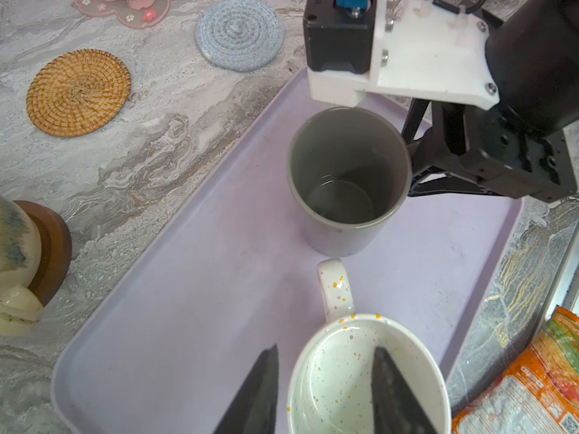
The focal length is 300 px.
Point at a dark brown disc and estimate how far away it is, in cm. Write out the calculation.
Position in the image: (52, 234)
Edge pixels: (40, 205), (54, 294)
Size in the image = sqrt((54 - 40)**2 + (294 - 205)**2) = 90 px
Real size ~ 8.0 cm
Distance from the camera = focal length * real size / size in the image = 300 * 8.0 / 90 = 26.7 cm
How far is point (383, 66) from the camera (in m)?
0.15
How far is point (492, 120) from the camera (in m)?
0.15
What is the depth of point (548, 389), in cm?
23.0
